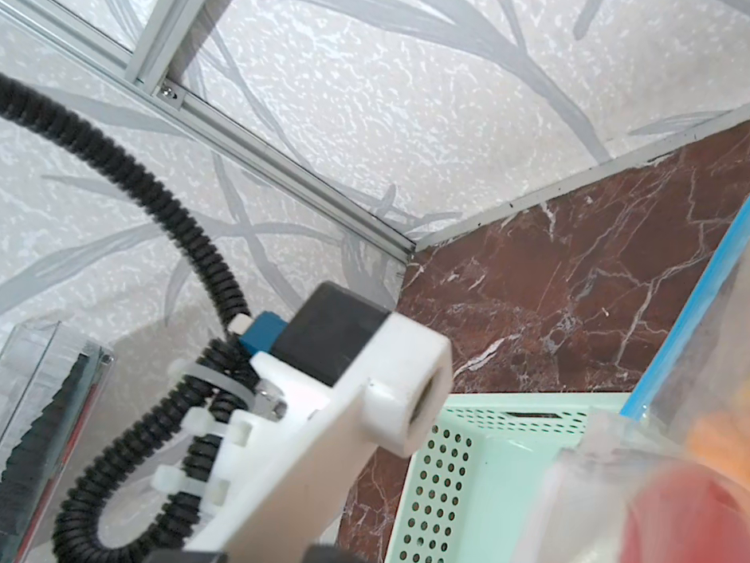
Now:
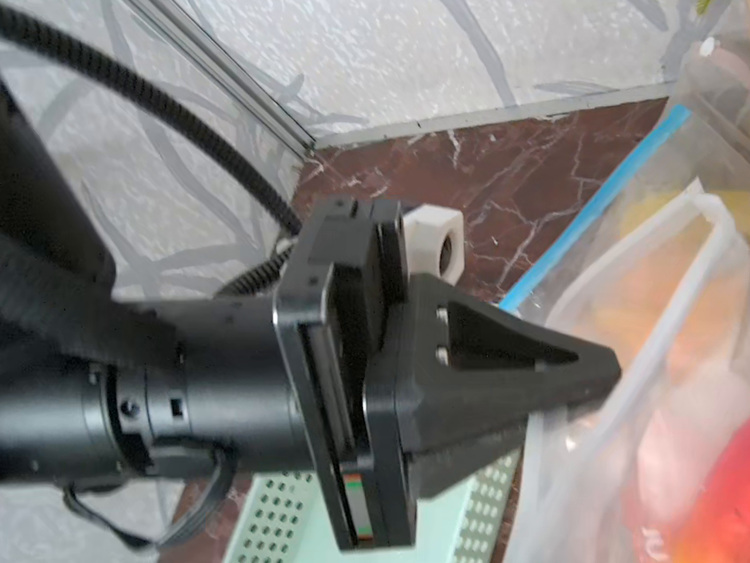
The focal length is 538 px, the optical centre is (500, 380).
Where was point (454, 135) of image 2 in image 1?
[548, 206]
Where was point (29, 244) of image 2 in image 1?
moved
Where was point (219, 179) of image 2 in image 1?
hidden
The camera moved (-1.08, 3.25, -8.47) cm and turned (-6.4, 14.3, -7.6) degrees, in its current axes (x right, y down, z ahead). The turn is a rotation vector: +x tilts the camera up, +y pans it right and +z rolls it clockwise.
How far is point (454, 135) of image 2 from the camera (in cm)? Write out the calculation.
Match in image 1: (548, 206)
Lens distortion: small, but non-square pixels can throw off triangulation
Depth ≈ 70.1 cm
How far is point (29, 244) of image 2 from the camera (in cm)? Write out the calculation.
Match in image 1: it moved, so can't triangulate
Depth ≈ 12.4 cm
